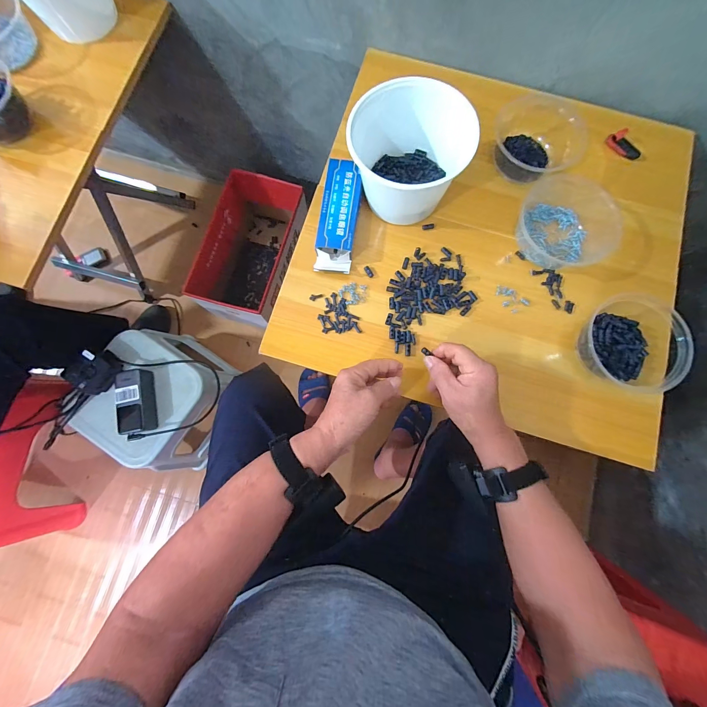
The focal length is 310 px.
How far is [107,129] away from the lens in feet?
1.82

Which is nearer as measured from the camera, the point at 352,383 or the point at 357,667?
the point at 357,667

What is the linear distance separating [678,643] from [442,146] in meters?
0.85

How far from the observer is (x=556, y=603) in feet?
0.96

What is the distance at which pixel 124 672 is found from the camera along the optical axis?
213mm

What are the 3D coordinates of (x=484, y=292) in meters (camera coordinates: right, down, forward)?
(0.203, -0.094, 0.481)

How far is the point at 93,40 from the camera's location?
59.7 cm

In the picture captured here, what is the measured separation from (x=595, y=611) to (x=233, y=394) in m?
0.49

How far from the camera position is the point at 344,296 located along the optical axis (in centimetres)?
48.0

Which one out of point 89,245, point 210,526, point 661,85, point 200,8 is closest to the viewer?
point 210,526

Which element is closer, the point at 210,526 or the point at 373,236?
the point at 210,526

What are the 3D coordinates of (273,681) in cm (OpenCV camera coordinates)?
(-5.7, 23.5, 22.2)

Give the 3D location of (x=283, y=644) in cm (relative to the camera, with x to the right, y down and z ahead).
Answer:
(-5.9, 24.3, 26.0)

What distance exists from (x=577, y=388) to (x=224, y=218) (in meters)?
0.91

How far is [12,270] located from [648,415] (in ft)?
3.45

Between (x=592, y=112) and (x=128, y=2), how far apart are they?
2.867 feet

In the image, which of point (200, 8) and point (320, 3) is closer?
point (320, 3)

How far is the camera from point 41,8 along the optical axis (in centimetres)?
53.1

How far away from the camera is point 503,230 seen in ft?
1.65

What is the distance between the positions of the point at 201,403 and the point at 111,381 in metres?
0.20

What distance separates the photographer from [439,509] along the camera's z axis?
1.566 feet

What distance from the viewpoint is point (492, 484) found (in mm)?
358

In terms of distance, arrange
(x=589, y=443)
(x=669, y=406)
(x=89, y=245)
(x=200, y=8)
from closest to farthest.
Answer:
(x=589, y=443)
(x=200, y=8)
(x=669, y=406)
(x=89, y=245)
